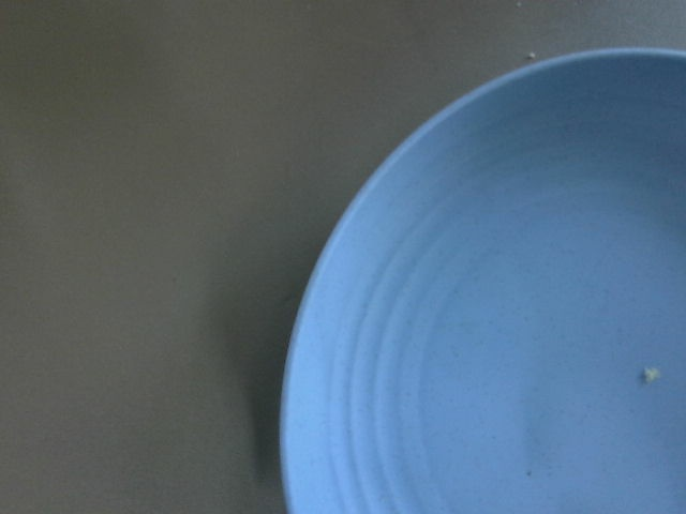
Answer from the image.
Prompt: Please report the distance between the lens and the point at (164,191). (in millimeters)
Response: approximately 167 millimeters

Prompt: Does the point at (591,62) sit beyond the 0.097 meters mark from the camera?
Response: yep

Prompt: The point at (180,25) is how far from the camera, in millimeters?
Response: approximately 170 millimeters

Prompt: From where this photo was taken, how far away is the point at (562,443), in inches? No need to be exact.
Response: approximately 7 inches

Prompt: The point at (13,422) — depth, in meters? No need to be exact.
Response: approximately 0.16 meters

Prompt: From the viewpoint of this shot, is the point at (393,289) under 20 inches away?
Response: yep

